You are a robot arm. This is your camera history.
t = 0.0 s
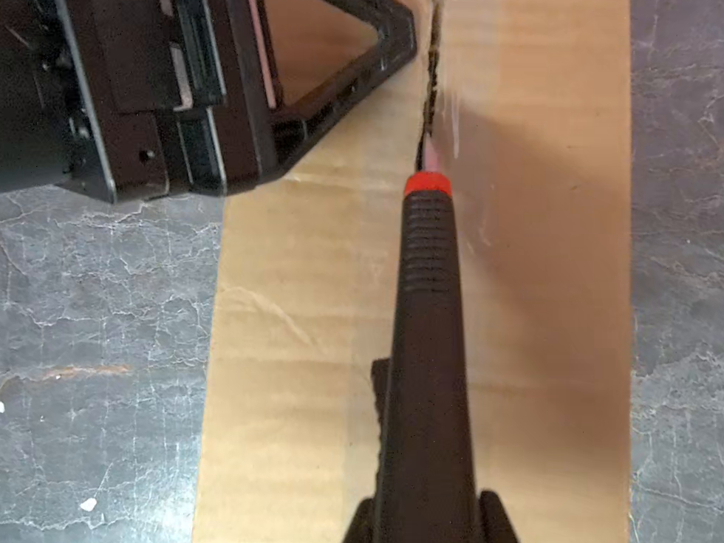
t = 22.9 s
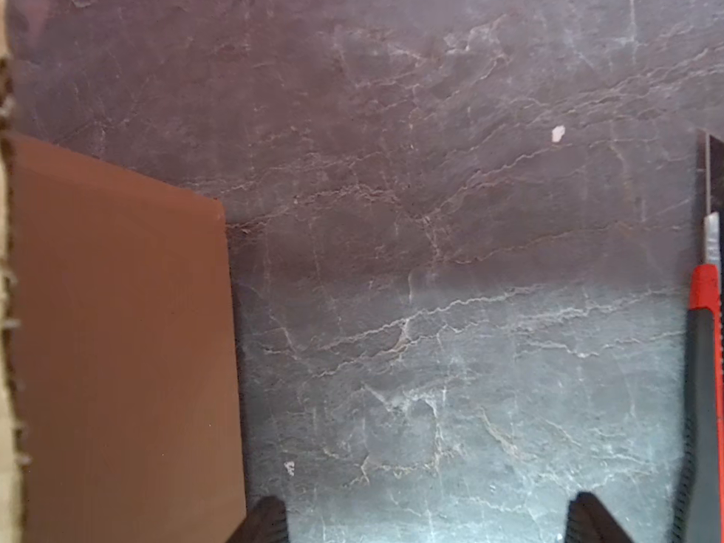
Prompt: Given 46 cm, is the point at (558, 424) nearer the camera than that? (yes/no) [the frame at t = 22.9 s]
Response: yes

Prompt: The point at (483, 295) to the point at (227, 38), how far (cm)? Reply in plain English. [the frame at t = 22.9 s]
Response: ~17.4 cm

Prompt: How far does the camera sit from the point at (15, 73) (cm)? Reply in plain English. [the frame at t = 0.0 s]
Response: Estimated at 12.5 cm.

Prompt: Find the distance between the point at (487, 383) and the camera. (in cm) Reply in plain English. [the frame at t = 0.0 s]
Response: I'd estimate 14.9 cm.

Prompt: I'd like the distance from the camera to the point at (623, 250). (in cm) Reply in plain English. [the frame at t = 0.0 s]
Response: Roughly 15.0 cm.

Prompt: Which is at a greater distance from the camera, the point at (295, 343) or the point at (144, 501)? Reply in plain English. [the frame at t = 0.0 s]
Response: It's the point at (144, 501).

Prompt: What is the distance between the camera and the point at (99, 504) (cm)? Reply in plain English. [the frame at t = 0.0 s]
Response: The point at (99, 504) sits about 33.1 cm away.

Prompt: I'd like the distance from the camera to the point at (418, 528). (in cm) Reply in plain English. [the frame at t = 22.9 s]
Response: Close to 21.4 cm.

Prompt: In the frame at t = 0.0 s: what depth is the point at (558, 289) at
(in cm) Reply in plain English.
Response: About 15.0 cm from the camera.

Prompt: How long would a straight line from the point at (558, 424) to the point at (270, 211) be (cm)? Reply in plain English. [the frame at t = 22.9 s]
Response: I'd say 15.6 cm.

